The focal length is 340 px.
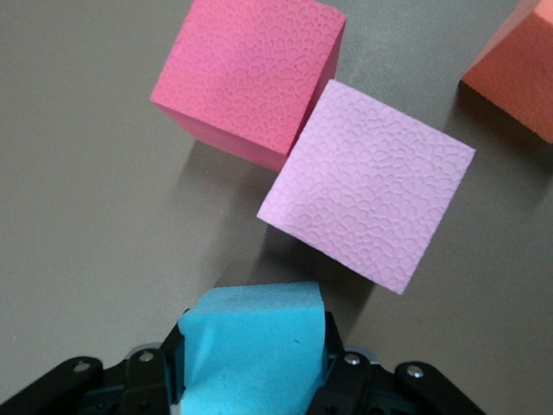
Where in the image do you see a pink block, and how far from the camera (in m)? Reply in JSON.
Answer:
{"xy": [367, 207], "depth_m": 0.122}

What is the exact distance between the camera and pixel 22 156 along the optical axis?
0.650 feet

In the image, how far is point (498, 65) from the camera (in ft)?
0.51

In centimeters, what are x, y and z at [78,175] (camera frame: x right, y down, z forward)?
(-11.8, -2.1, 19.5)

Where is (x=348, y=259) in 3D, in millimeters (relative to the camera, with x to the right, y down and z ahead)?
(25, 18, 122)

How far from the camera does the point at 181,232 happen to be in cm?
19.0

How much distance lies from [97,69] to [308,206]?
0.16 m

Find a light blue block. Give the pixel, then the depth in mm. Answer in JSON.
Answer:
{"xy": [251, 333], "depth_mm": 124}

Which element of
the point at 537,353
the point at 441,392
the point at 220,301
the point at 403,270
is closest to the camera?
the point at 441,392

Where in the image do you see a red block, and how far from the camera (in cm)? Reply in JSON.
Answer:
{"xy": [245, 78], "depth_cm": 13.0}

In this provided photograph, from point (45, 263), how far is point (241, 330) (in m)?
0.14

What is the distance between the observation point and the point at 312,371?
0.12 meters

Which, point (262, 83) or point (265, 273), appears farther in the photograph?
point (265, 273)

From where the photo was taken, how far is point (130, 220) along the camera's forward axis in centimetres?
19.2

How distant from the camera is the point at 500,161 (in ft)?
0.59

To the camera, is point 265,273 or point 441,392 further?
point 265,273

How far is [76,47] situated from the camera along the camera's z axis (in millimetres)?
199

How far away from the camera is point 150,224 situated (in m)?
0.19

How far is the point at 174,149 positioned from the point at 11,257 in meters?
0.12

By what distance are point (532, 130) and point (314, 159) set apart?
0.447 feet
